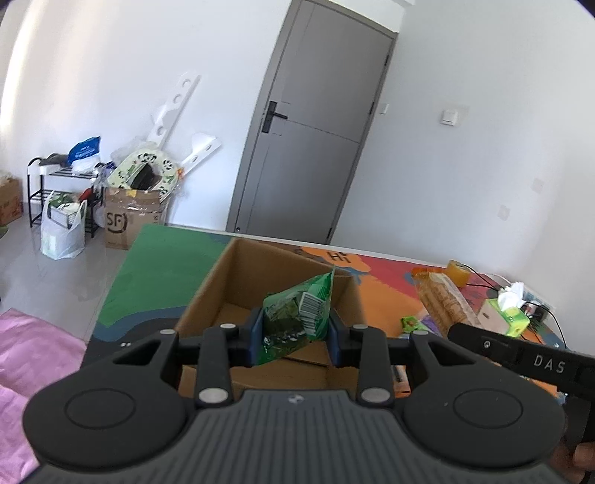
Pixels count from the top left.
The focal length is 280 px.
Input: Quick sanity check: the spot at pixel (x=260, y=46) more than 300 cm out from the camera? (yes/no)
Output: No.
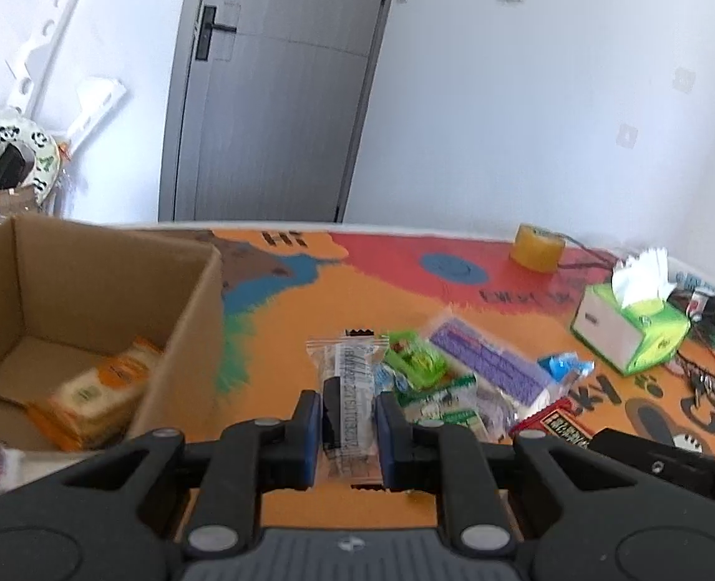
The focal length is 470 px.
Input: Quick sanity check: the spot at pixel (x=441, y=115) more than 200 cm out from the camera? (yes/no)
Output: No.
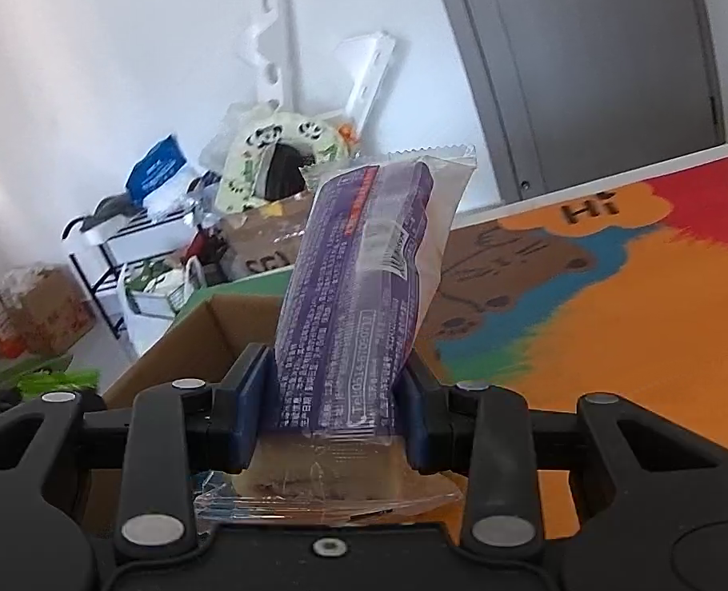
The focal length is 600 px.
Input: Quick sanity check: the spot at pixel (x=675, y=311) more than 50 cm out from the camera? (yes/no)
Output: No.
